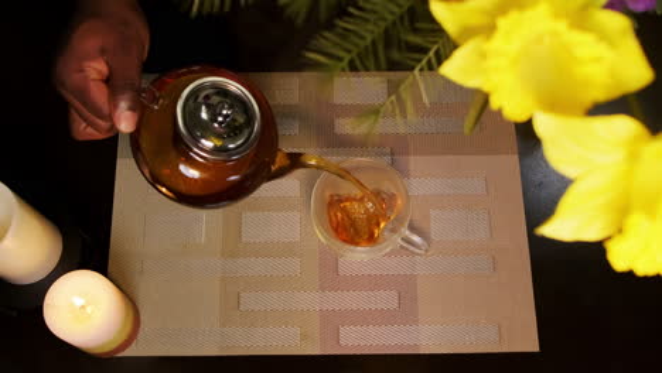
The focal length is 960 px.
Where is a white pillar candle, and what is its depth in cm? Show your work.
Position in the image: (91, 314)
Edges: (50, 288), (133, 339)
Size in pixels = √((133 − 50)² + (339 − 288)²) = 97 px
True size ≈ 9.9 cm
Distance from the camera = focal length × true size ÷ size in pixels = 960 × 9.9 ÷ 97 = 98.0 cm
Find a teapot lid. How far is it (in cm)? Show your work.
Position in the image: (218, 117)
Edges: (184, 89), (251, 147)
Size in pixels = √((251 − 184)² + (147 − 89)²) = 89 px
True size ≈ 7.3 cm
Distance from the camera = focal length × true size ÷ size in pixels = 960 × 7.3 ÷ 89 = 78.7 cm
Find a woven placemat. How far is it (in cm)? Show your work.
Position in the image: (300, 277)
Edges: (109, 273), (521, 209)
Size in pixels = √((521 − 109)² + (273 − 209)²) = 417 px
True size ≈ 44.4 cm
Distance from the camera = focal length × true size ÷ size in pixels = 960 × 44.4 ÷ 417 = 102.2 cm
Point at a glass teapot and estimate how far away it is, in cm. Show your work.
Position in the image: (210, 137)
Edges: (142, 116), (323, 167)
Size in pixels = √((323 − 142)² + (167 − 116)²) = 188 px
True size ≈ 15.9 cm
Distance from the camera = focal length × true size ÷ size in pixels = 960 × 15.9 ÷ 188 = 81.2 cm
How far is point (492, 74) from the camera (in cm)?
62.8
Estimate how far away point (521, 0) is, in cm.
64.8
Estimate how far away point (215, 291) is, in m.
1.016
